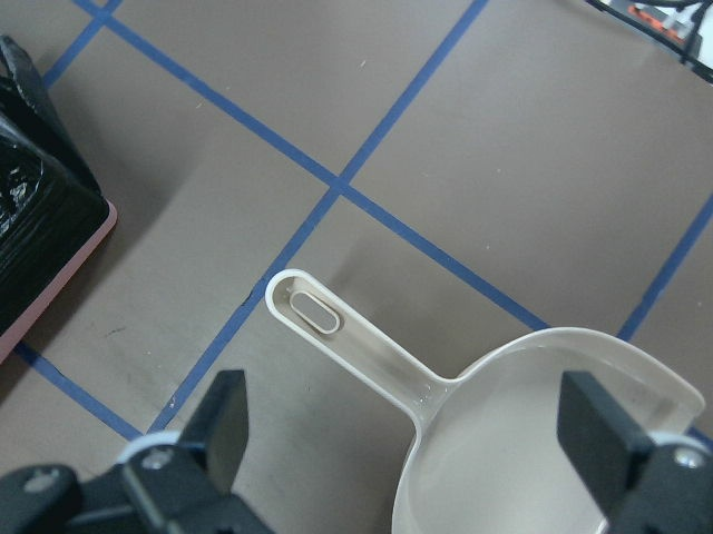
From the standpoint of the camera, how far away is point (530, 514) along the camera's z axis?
368mm

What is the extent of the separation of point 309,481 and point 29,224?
9.73 inches

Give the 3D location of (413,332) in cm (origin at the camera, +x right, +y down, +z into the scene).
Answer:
(3.8, 4.8, 37.2)

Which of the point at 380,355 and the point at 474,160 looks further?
the point at 474,160

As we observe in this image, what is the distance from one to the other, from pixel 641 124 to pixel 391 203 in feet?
0.67

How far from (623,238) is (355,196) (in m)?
0.20

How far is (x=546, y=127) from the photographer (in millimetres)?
400

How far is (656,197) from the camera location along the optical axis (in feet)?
1.28

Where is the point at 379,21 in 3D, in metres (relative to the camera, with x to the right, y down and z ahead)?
(0.014, -0.196, 0.414)

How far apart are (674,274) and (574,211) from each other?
0.09 m

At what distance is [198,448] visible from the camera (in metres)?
0.10

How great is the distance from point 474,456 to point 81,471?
27.2 centimetres

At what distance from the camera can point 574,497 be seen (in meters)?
0.37

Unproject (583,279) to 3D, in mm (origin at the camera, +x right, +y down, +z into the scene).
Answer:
(165, 11, 382)

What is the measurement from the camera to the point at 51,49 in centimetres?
41.6

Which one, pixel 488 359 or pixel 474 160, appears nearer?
pixel 488 359

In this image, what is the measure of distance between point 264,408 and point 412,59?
29.0cm

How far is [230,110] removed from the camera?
401 mm

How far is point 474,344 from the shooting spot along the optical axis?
37.3cm

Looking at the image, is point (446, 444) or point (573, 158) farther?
point (573, 158)

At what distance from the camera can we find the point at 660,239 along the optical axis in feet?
1.27
